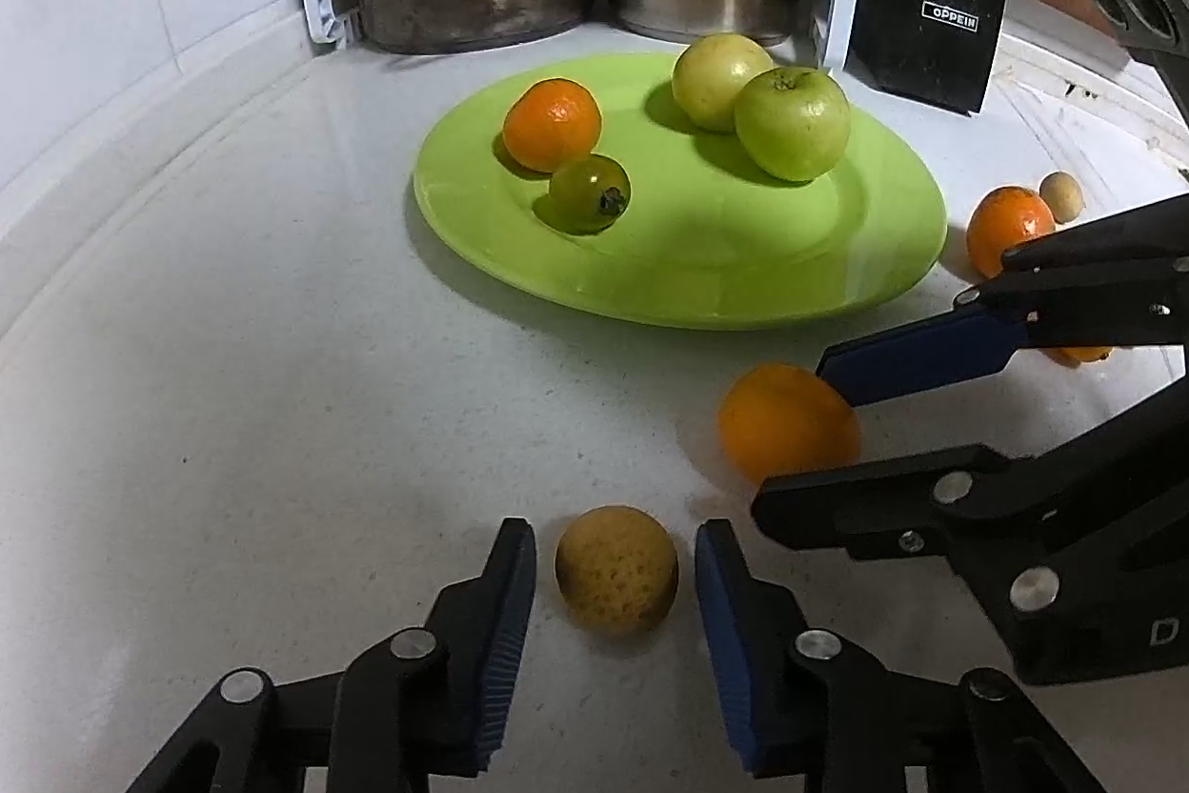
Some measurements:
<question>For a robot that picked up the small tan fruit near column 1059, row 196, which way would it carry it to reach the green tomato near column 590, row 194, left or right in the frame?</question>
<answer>left</answer>
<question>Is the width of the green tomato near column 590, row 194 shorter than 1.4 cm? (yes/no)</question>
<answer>No.</answer>
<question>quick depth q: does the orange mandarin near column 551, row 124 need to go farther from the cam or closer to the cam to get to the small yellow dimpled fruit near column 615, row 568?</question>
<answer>closer</answer>
